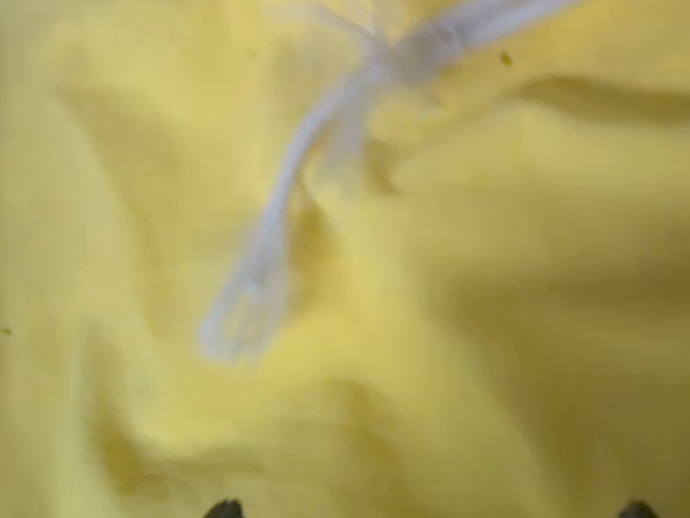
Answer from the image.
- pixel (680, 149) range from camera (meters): 0.111
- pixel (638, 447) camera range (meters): 0.121
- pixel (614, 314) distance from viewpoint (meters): 0.123
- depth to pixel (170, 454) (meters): 0.187
